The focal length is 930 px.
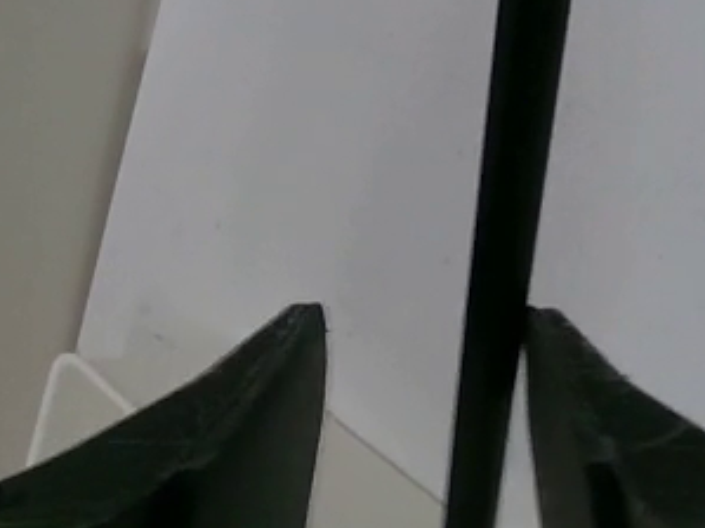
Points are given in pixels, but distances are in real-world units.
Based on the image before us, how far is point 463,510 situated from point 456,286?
0.23 m

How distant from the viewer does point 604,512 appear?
0.07 m

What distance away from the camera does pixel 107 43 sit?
1.559 ft

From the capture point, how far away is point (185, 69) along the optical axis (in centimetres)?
47.0

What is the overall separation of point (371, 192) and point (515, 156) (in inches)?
11.32

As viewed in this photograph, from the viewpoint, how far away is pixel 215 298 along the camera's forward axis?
0.48m

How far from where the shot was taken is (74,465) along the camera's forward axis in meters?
0.09

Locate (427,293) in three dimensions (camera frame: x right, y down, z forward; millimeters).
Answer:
(32, 12, 389)

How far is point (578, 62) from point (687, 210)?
0.223 ft

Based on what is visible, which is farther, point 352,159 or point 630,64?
point 352,159

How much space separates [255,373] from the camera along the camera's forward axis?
10.9 cm

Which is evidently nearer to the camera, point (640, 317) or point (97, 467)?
point (97, 467)

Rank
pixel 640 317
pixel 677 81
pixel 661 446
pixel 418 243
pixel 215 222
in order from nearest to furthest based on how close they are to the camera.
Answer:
1. pixel 661 446
2. pixel 677 81
3. pixel 640 317
4. pixel 418 243
5. pixel 215 222

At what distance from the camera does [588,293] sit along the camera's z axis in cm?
34.0

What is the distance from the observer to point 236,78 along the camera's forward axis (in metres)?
0.45

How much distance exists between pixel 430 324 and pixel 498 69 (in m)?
0.28

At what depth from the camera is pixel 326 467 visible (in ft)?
1.29

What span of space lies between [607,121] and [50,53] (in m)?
0.27

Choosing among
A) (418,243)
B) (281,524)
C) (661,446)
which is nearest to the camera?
(661,446)

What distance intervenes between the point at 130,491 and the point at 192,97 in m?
0.41

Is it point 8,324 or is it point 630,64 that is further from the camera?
point 8,324

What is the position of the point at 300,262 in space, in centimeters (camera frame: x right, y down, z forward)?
(-2.3, -0.1, 43.5)

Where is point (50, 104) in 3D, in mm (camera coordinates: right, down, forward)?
(-148, -79, 471)
